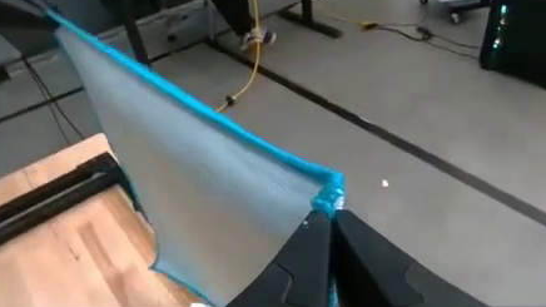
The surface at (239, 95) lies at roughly 2.64 metres from the camera.
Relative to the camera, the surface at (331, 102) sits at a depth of 2.47 metres.
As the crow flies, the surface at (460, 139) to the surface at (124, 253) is 1.90 metres.
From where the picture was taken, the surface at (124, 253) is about 0.63 metres away.
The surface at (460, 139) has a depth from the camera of 2.08 metres.
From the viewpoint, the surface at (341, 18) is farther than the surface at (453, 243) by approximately 1.83 metres.
